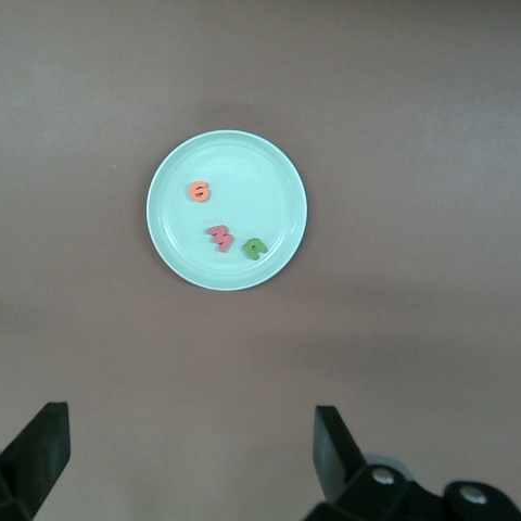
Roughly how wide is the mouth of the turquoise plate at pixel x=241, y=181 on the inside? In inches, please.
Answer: 7 inches
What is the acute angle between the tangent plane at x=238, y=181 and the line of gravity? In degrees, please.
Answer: 87°
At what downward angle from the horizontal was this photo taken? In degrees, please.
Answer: 78°
